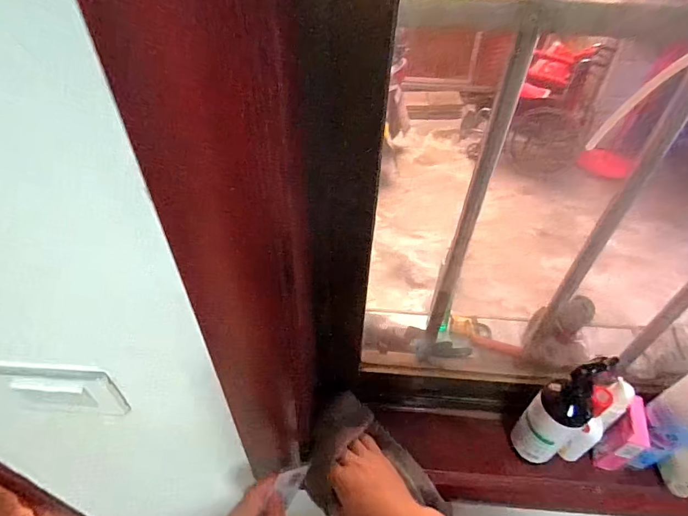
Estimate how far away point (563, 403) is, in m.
0.443
